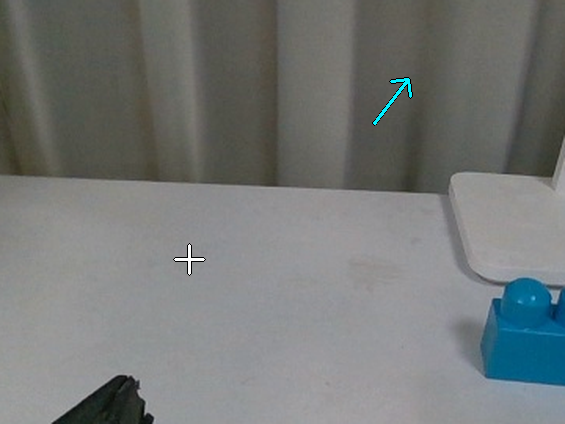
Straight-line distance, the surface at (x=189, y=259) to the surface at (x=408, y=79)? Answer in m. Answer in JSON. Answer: {"answer_m": 0.294}
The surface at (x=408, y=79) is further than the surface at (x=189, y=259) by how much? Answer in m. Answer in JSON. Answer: {"answer_m": 0.142}
